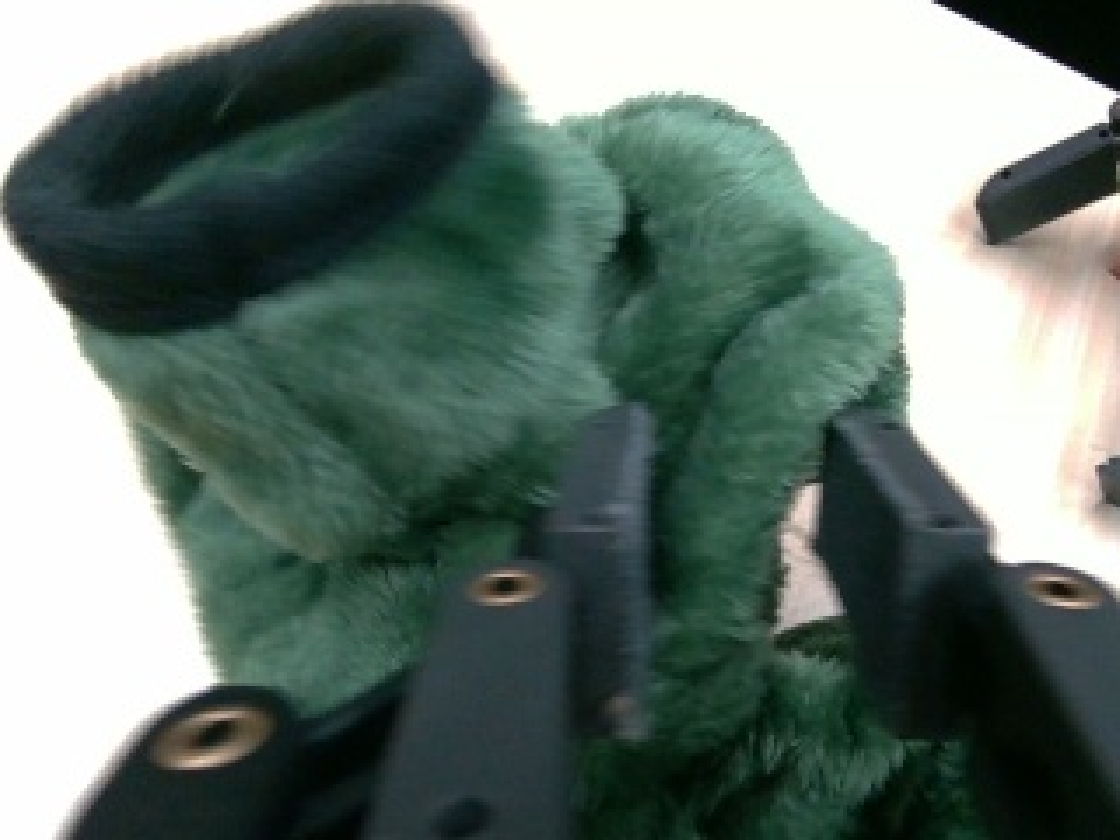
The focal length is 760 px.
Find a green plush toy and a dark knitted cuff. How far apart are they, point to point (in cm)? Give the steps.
Green plush toy: pixel (376, 271), depth ≈ 8.8 cm
Dark knitted cuff: pixel (152, 267), depth ≈ 7.7 cm
Difference across the image ≈ 1.9 cm
Depth difference = 8.8 - 7.7 = 1.1 cm
Total distance = √(difference across the image² + depth difference²) = √(1.9² + 1.1²) = 2.2 cm
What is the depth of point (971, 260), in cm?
23.8
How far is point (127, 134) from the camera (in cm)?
8.6
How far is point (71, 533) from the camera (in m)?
0.141
